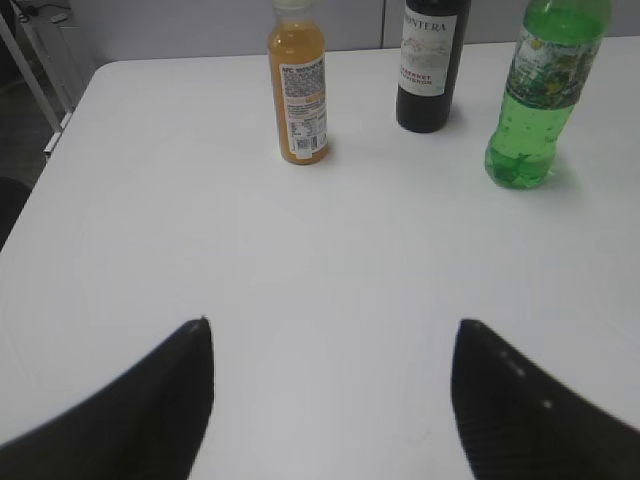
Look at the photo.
Distance (pixel 558,321, pixel 97,221) (cm): 42.3
pixel 118,304 distance from viewpoint (cm): 41.2
pixel 227,32 observed depth (cm): 67.1
camera-to-pixel 158,458 distance (cm): 8.7
pixel 558,321 distance from lens (cm): 40.0
pixel 97,221 observed depth (cm): 47.7
pixel 428,303 z-depth (cm): 41.3
pixel 101,298 camera range (cm): 41.6
